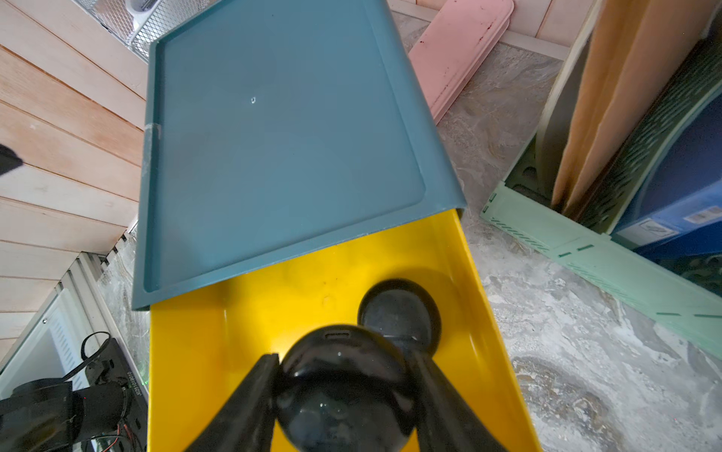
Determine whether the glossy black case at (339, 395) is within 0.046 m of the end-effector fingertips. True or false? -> true
